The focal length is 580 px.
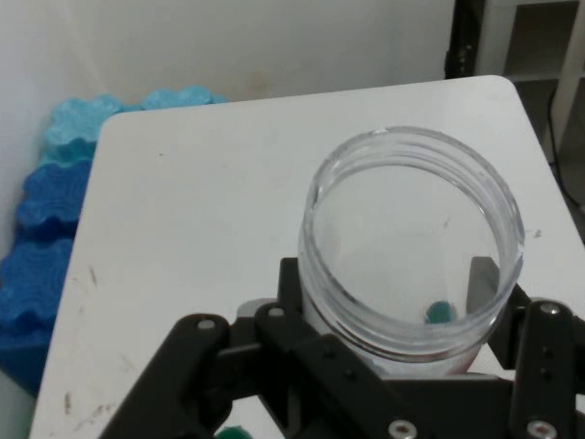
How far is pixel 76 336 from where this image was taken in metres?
0.642

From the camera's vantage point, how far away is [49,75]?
0.979 metres

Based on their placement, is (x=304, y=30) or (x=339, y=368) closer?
(x=339, y=368)

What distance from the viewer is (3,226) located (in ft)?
2.668

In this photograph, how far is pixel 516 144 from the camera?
744mm

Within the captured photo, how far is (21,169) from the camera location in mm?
872

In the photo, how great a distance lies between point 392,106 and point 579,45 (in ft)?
1.892

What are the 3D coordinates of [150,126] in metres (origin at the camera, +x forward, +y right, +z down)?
(0.847, -0.206, -0.135)

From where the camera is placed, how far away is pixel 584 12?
43.44 inches

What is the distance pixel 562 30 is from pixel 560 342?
4.737 ft

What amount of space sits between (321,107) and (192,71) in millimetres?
412

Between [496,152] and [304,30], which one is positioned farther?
[304,30]

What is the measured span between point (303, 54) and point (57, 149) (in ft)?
1.595

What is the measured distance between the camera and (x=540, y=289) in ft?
2.022

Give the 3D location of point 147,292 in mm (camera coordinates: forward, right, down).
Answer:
(667, -165, 83)

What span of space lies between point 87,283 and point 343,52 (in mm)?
682

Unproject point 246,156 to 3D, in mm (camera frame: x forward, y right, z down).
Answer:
(787, -62, -85)

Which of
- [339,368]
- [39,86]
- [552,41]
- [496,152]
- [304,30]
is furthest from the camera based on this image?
[552,41]

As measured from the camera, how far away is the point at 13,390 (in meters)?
0.807

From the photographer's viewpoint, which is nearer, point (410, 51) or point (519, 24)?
point (410, 51)

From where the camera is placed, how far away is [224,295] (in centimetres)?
65.3

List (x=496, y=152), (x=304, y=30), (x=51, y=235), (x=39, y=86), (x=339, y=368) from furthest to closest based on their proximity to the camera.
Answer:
(x=304, y=30), (x=39, y=86), (x=51, y=235), (x=496, y=152), (x=339, y=368)

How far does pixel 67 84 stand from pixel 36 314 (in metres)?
0.479
